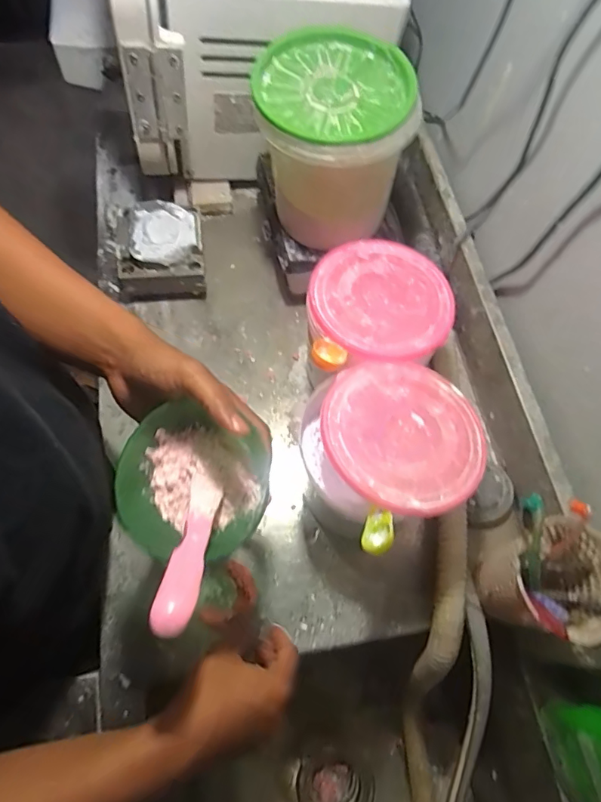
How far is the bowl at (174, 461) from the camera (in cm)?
39.6
